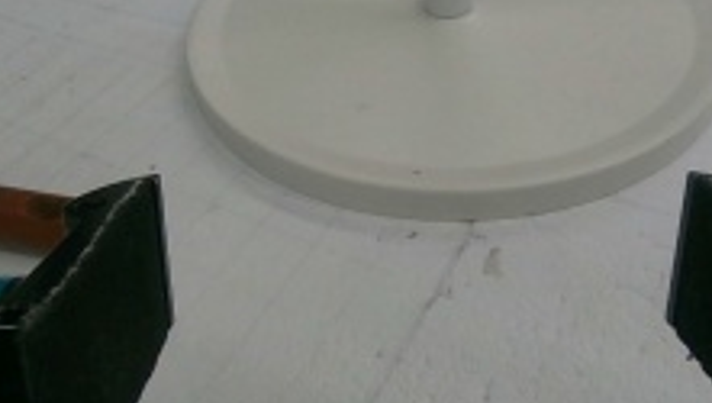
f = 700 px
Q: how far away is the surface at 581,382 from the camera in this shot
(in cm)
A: The camera is 17.3 cm from the surface at 581,382.
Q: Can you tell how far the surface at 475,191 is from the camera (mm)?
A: It's roughly 206 mm from the lens.
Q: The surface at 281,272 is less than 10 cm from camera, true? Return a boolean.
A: False
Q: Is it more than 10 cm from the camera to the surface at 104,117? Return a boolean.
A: True
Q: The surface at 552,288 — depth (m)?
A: Looks like 0.192 m.
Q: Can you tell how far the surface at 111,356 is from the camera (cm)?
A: That's 8.0 cm.
